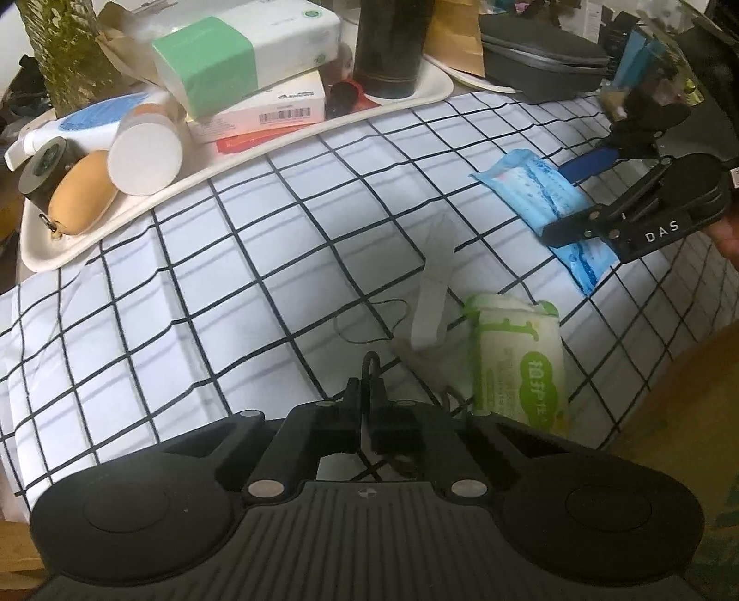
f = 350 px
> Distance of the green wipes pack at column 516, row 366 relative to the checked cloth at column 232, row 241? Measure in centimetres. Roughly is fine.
18
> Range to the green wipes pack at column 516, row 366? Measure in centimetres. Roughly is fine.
16
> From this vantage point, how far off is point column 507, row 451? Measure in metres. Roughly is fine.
0.07
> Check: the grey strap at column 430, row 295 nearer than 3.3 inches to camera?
No
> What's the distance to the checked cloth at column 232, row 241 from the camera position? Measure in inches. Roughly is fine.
8
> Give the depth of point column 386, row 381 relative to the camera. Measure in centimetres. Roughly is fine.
17
